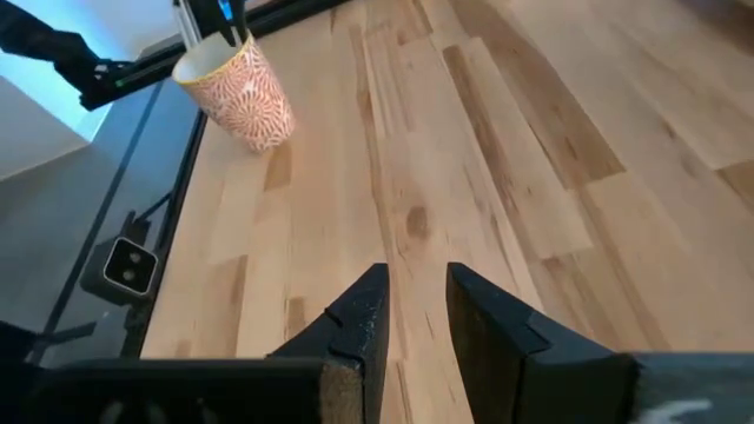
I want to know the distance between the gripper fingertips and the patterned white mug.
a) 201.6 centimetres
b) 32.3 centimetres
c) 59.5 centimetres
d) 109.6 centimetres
b) 32.3 centimetres
